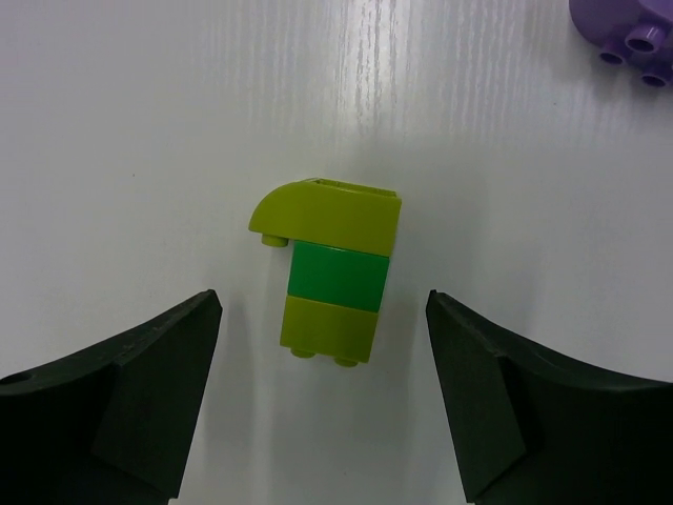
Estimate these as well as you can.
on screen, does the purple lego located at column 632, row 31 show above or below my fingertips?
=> Above
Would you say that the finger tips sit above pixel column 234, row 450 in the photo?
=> Yes
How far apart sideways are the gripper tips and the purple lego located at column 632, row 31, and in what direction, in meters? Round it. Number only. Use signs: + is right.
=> 0.09
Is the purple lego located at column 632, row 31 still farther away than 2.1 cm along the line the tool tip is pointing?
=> Yes
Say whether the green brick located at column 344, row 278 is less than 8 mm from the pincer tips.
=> No
